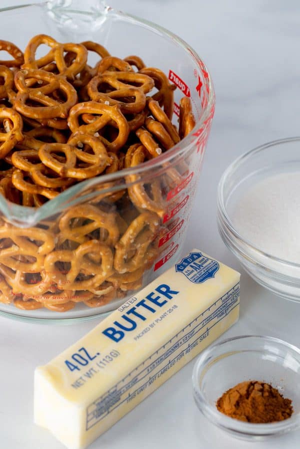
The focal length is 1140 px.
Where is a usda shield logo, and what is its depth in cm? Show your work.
Pixel: (197, 267)
Edge pixels: (175, 265), (218, 269)
Size in pixels = sqrt((218 - 175)^2 + (269 - 265)^2) = 43 px
Real size: about 2.5 cm
Distance from the camera = focal length * real size / size in pixels = 1140 * 2.5 / 43 = 66.3 cm
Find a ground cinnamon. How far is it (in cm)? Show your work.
Pixel: (254, 402)
Edge pixels: (217, 399), (291, 406)
Size in pixels = sqrt((291 - 217)^2 + (406 - 399)^2) = 74 px
Real size: about 3.9 cm
Distance from the camera = focal length * real size / size in pixels = 1140 * 3.9 / 74 = 60.1 cm
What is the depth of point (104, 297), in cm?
64.5
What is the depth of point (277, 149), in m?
0.760
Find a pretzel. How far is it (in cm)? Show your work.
Pixel: (139, 187)
Edge pixels: (130, 147), (159, 216)
Size in pixels = sqrt((159 - 130)^2 + (216 - 147)^2) = 75 px
Real size: about 4.0 cm
Distance from the camera = focal length * real size / size in pixels = 1140 * 4.0 / 75 = 60.8 cm
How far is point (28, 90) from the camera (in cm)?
64.4
